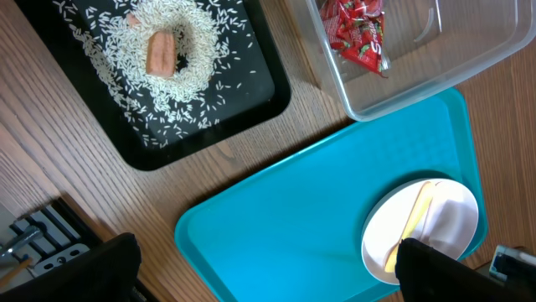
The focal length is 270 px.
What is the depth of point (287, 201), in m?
0.367
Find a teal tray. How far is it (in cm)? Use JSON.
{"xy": [269, 238], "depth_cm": 38.3}
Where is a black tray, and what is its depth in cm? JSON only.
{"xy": [248, 110], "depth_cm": 31.5}
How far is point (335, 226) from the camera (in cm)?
39.4
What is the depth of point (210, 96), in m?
0.303
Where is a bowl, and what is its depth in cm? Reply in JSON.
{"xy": [445, 229], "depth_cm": 42.4}
